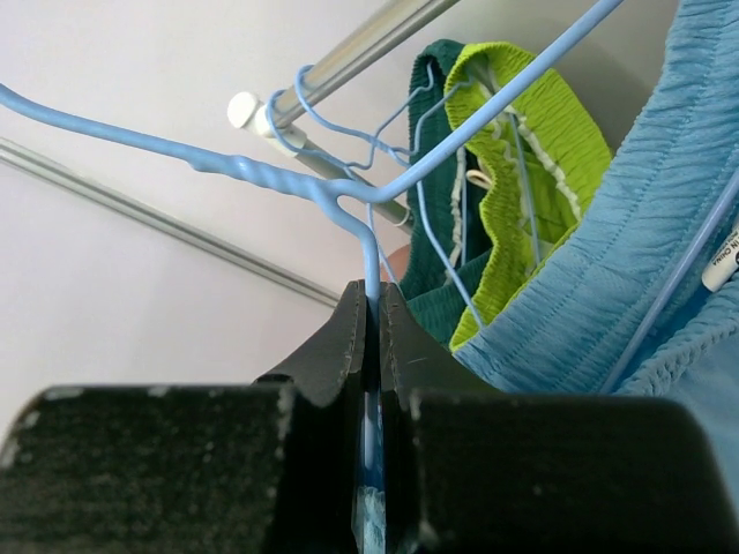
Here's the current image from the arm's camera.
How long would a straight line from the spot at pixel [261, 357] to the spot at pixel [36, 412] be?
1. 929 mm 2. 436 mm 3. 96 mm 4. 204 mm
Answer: 1.
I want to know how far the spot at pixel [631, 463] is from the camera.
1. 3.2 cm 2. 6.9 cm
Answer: 1.
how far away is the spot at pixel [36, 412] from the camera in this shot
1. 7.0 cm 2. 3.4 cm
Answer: 2.
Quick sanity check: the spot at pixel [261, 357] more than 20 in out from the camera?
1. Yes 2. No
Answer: 1.
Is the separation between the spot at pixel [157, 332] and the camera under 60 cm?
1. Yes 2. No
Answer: 2.
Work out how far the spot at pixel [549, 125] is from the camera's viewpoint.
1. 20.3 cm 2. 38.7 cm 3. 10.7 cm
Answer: 2.
